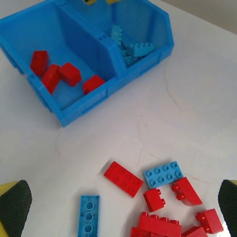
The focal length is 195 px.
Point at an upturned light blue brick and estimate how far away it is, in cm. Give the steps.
Position in the image: (89, 215)
Endpoints: (78, 215), (98, 216)
Size in pixels = sqrt((98 - 78)^2 + (216 - 215)^2) = 20 px
Physical size: about 3.1 cm
Distance = focal length * physical size / size in pixels = 195 * 3.1 / 20 = 30.2 cm
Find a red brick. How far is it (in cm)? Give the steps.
Position in the image: (124, 178)
Endpoints: (107, 168), (138, 190)
Size in pixels = sqrt((138 - 107)^2 + (190 - 168)^2) = 38 px
Physical size: about 6.3 cm
Distance = focal length * physical size / size in pixels = 195 * 6.3 / 38 = 32.3 cm
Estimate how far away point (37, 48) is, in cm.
46.6
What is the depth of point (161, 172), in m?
0.338
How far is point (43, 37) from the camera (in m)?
0.458
